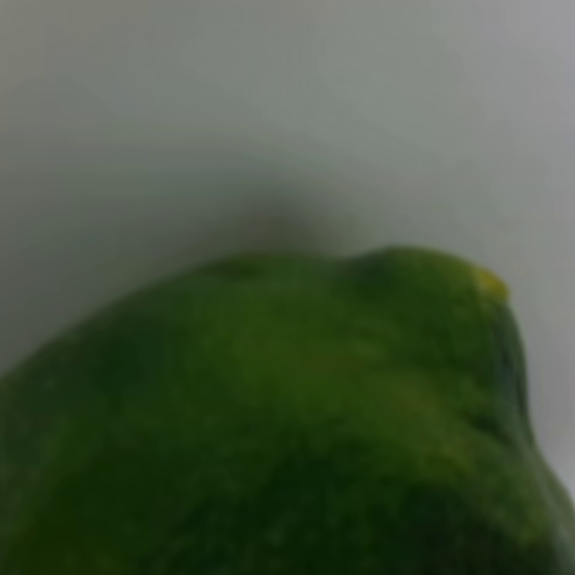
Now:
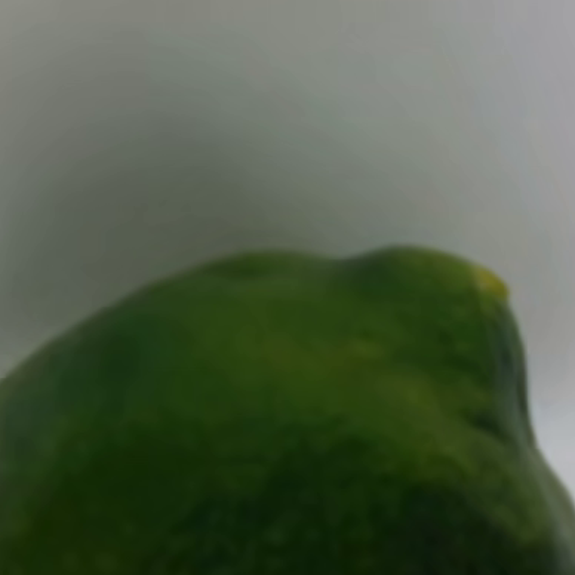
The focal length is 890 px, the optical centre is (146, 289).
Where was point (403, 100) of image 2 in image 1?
[326, 137]
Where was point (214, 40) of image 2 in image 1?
[99, 106]
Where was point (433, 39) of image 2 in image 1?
[346, 66]
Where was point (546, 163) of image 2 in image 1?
[505, 182]
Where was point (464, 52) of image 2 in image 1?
[385, 75]
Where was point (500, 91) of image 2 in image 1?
[435, 111]
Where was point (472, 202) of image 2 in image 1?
[428, 237]
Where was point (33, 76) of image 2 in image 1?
out of view
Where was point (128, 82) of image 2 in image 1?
[15, 165]
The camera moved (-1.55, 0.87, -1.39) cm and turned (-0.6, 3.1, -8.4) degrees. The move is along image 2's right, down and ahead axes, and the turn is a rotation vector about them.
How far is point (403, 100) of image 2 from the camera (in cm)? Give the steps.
Match in image 1: (326, 137)
Lens distortion: small
With the camera's turn undone = (326, 137) rotated by (0.6, -3.1, 8.4) degrees = (297, 153)
Shift in x = 297 − 403 = -106 px
Pixels from centre = 297 − 146 = 151 px
Depth = (focal length × move right − pixels from centre × move ahead) ÷ shift = (890 × (-1.55) − 151 × (-1.39)) ÷ (-106) = (-1379.5 − (-209.89)) ÷ (-106) = -1169.61 ÷ (-106) = 11.0 cm
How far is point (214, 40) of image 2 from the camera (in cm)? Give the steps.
Match in image 1: (99, 106)
Lens distortion: small
With the camera's turn undone = (99, 106) rotated by (0.6, -3.1, 8.4) degrees = (79, 87)
Shift in x = 79 − 214 = -135 px
Pixels from centre = 79 − 146 = -67 px
Depth = (focal length × move right − pixels from centre × move ahead) ÷ shift = (890 × (-1.55) − (-67) × (-1.39)) ÷ (-135) = (-1379.5 − 93.13) ÷ (-135) = -1472.63 ÷ (-135) = 10.9 cm
